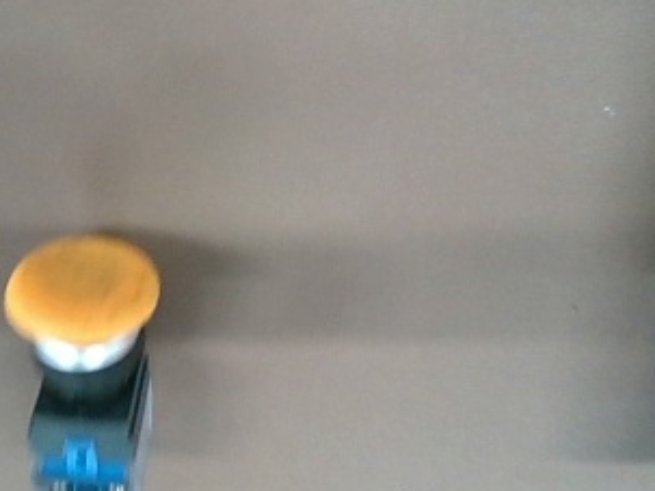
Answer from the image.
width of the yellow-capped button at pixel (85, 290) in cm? Around 3.8 centimeters across.
